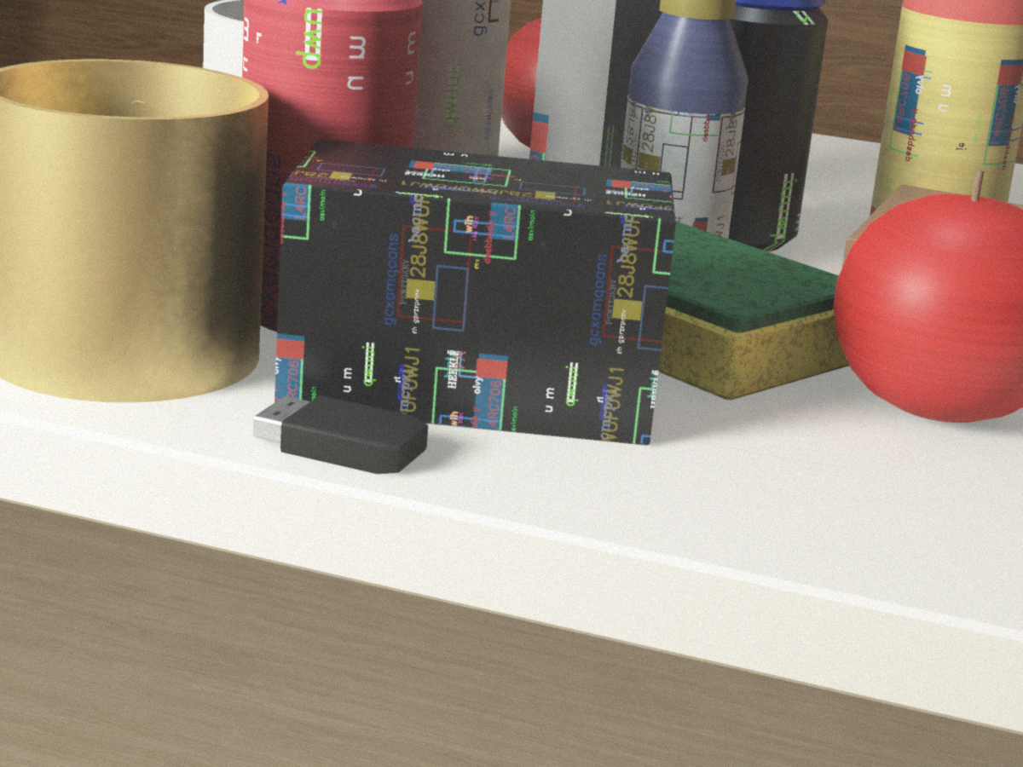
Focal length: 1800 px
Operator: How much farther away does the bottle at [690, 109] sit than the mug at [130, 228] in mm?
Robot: approx. 162 millimetres
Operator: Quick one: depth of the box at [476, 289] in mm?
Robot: approx. 556 millimetres
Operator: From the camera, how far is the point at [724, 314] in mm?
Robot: approx. 608 millimetres
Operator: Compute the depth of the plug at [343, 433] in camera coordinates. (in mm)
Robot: approx. 533 millimetres
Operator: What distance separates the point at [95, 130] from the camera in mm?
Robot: approx. 538 millimetres
